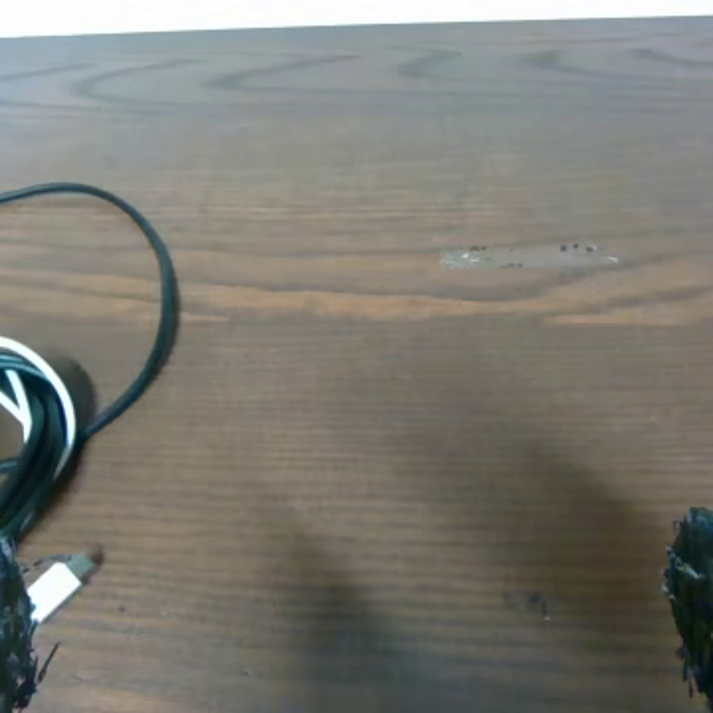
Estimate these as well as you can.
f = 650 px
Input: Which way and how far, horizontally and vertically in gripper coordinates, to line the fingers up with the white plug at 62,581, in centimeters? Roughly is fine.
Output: 9 to the left, then 8 down
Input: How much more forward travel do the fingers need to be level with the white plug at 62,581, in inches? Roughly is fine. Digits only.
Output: 3
